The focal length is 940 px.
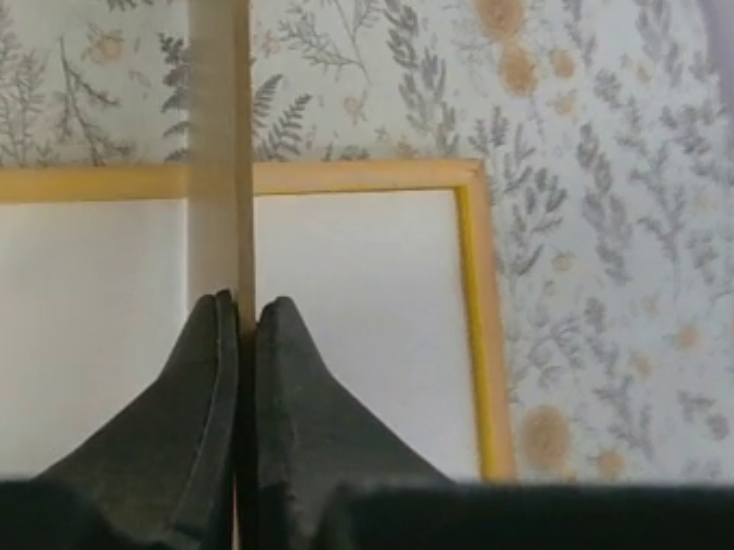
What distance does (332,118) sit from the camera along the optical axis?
0.514 meters

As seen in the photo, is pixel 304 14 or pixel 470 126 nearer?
pixel 304 14

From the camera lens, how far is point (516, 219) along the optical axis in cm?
57.9

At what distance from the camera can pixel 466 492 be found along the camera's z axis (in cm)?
3.4

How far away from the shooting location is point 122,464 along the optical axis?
0.274 feet

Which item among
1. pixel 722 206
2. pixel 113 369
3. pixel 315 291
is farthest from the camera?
pixel 722 206

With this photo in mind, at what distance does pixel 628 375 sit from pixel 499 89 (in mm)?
199

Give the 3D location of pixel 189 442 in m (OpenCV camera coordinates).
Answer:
(-0.017, 0.016, 0.089)

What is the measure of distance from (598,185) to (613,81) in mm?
72

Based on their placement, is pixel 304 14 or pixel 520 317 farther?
pixel 520 317

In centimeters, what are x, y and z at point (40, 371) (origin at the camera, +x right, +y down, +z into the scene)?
(-15.2, 4.5, 42.5)

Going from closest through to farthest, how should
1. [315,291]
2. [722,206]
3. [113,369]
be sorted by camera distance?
[113,369], [315,291], [722,206]

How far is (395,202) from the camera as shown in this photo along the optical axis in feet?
1.725

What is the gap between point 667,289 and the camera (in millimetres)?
644

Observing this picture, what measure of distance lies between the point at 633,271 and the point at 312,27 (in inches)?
10.52

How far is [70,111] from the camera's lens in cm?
43.8

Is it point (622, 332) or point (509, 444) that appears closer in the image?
point (509, 444)

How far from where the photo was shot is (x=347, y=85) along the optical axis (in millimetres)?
521

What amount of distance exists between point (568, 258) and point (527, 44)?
0.445ft

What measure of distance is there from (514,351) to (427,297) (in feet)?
0.228

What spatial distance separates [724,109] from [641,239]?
5.04 inches

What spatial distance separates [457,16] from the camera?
0.564m

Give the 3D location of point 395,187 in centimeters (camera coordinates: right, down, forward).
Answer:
(1.4, -4.8, 51.6)
